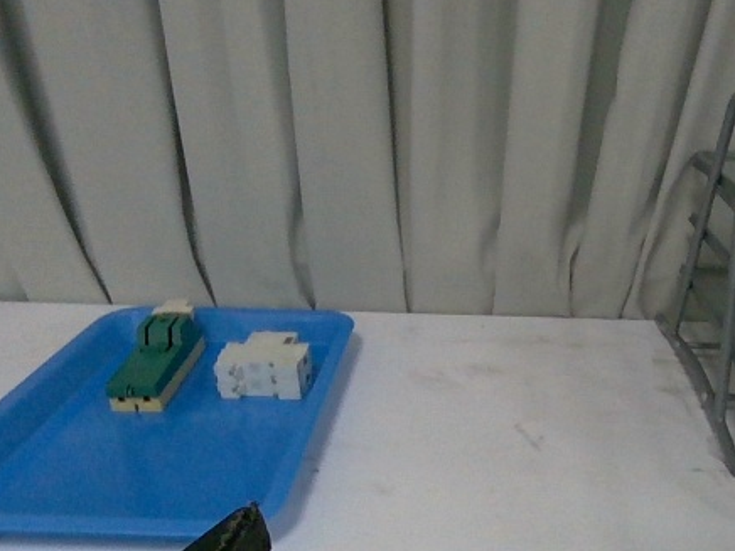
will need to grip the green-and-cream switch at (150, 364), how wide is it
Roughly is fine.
around 6 cm
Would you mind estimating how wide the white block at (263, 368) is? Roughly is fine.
around 8 cm
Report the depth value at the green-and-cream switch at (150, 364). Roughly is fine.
around 60 cm
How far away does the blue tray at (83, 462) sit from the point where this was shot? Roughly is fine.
around 53 cm
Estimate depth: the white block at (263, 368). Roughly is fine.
around 59 cm
